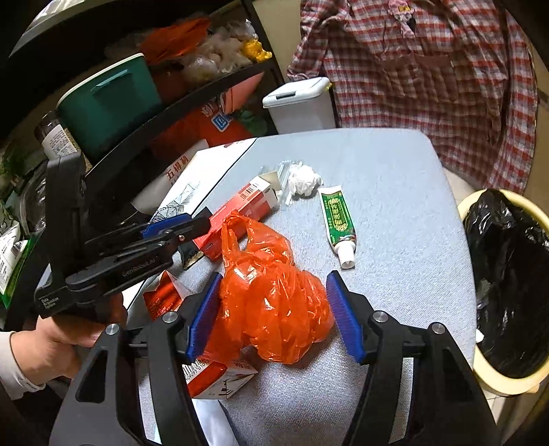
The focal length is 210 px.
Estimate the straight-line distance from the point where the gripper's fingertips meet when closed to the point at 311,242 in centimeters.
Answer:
8.8

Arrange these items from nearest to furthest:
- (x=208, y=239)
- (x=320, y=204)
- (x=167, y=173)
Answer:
(x=208, y=239) → (x=320, y=204) → (x=167, y=173)

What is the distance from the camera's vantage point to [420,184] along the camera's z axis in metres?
0.206

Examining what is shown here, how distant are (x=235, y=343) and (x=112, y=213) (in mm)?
455

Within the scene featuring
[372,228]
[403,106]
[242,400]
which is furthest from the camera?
[403,106]

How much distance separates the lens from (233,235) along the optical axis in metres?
0.164

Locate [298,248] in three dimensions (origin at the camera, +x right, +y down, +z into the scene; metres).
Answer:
(0.024, 0.024, 0.208)

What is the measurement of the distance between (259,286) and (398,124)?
844 millimetres

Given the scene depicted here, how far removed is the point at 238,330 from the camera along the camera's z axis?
98 mm

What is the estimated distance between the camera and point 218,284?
0.107 meters

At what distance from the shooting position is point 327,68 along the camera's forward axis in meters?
0.589

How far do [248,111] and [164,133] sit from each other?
38.4 centimetres

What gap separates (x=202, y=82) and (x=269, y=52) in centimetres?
31.0

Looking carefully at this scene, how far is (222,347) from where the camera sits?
9.9cm

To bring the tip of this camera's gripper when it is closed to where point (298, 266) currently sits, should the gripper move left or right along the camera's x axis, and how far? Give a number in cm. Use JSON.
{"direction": "right", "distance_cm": 2.1}

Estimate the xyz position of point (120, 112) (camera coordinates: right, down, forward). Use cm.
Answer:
(-30.0, -22.0, 28.4)

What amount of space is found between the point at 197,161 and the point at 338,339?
1.430ft

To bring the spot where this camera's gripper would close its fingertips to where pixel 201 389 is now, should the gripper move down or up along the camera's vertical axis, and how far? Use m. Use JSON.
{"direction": "down", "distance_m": 0.066}

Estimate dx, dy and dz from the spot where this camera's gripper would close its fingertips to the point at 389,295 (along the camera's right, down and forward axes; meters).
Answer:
(0.091, 0.020, 0.015)

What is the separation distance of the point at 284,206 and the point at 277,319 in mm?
172

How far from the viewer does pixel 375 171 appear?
0.246m

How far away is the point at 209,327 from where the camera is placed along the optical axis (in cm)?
8.5

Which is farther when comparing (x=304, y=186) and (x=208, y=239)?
(x=304, y=186)

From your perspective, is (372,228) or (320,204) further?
(320,204)

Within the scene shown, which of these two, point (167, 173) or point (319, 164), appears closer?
point (319, 164)

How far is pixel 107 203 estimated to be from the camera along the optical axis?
364mm

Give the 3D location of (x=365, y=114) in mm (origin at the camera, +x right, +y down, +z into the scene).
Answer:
(352, -428, 682)
